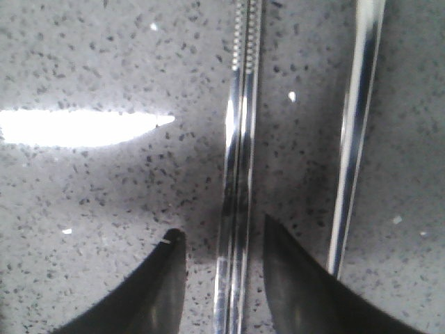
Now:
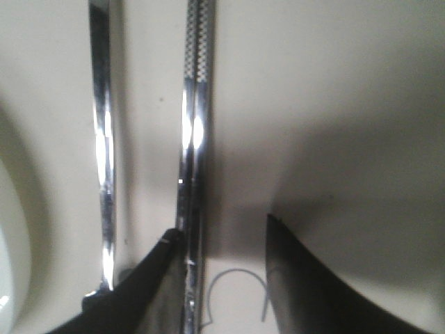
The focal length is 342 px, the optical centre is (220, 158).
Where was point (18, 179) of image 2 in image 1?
out of view
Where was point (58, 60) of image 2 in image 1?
out of view
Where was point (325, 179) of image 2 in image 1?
out of view
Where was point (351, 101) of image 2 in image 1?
out of view
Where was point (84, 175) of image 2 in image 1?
out of view
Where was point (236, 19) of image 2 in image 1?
out of view
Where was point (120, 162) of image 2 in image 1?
out of view
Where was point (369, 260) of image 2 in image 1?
out of view
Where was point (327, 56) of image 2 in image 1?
out of view
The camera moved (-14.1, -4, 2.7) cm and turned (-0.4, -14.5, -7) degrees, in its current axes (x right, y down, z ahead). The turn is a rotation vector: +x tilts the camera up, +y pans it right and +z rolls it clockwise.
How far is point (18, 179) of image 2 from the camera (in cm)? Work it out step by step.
Same point in image 1: out of view, so can't triangulate
Depth: about 15.0 cm
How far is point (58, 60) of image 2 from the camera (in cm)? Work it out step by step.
Same point in image 1: out of view, so can't triangulate
Depth: about 12.8 cm
